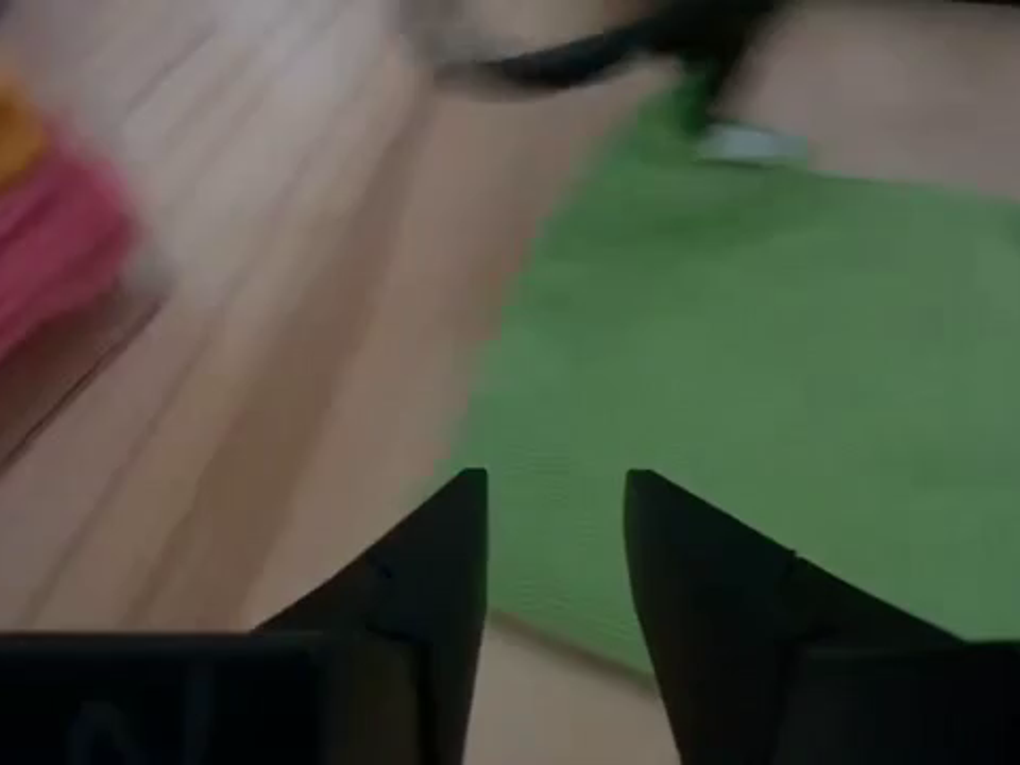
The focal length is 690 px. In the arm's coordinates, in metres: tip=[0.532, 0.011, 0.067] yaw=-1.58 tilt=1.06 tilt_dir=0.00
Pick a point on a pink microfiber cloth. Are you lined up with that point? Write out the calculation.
Pink microfiber cloth: pixel (22, 262)
Spot straight below the gripper: (557, 646)
Error right in the image ≈ -0.135 m
Error up in the image ≈ 0.081 m
Image right, in the arm's axes = (cos(yaw), sin(yaw)) = (cos(-1.58), sin(-1.58)) = (-0.009, -1.000)
Image up, in the arm's axes = (-sin(yaw), cos(yaw)) = (1.000, -0.009)
Move = error right × image right + error up × image up = -0.135 × (-0.009, -1.000) + 0.081 × (1.000, -0.009) = (0.082, 0.134) m
Goal = tip + move = (0.532, 0.011) + (0.082, 0.134) = (0.614, 0.145) m
Length of the move = √(0.082² + 0.134²) = 0.157 m
Lined up (within 0.02 m)? 0.157 ≥ 0.02, so no
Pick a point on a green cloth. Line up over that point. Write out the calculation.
Green cloth: pixel (876, 353)
Spot straight below the gripper: (557, 646)
Error right in the image ≈ 0.100 m
Error up in the image ≈ 0.085 m
Image right, in the arm's axes = (cos(yaw), sin(yaw)) = (cos(-1.58), sin(-1.58)) = (-0.009, -1.000)
Image up, in the arm's axes = (-sin(yaw), cos(yaw)) = (1.000, -0.009)
Move = error right × image right + error up × image up = 0.100 × (-0.009, -1.000) + 0.085 × (1.000, -0.009) = (0.084, -0.101) m
Goal = tip + move = (0.532, 0.011) + (0.084, -0.101) = (0.616, -0.090) m
Length of the move = √(0.084² + (-0.101)²) = 0.131 m
Already lined up (within 0.02 m)? 0.131 ≥ 0.02, so no
